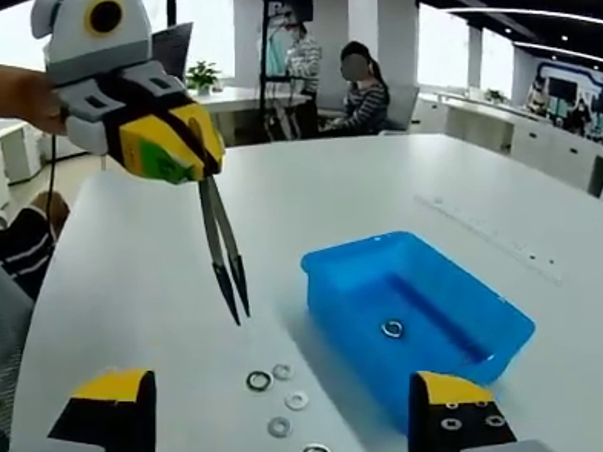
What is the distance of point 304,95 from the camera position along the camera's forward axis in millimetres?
2345

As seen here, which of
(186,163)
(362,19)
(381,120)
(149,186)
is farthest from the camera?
(362,19)

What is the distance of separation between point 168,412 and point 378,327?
18.1 centimetres

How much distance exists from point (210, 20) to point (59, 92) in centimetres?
452.4

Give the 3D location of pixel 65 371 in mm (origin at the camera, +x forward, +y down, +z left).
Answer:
(192, 119, 191)

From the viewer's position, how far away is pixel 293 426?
18.1 centimetres

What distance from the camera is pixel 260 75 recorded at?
1846mm

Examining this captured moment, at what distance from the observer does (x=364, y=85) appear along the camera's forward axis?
81.31 inches

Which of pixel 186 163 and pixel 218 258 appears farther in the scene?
pixel 218 258

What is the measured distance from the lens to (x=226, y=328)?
0.854 feet

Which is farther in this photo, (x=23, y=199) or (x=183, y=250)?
(x=23, y=199)

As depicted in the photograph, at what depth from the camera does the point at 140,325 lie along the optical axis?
254 millimetres

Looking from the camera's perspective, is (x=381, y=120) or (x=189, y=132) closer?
(x=189, y=132)

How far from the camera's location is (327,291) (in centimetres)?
23.7

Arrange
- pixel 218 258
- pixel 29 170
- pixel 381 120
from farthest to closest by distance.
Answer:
pixel 29 170 > pixel 381 120 > pixel 218 258

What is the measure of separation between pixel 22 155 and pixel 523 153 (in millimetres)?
5270

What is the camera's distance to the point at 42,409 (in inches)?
6.06

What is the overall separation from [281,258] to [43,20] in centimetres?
32.5

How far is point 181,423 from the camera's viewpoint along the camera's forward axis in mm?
175

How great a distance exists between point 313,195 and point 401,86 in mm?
2038

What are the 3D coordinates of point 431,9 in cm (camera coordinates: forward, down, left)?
(432.1, -368.9, -227.6)

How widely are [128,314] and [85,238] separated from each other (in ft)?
0.656

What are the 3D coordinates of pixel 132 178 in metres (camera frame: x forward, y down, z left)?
(0.616, -0.102, 0.356)
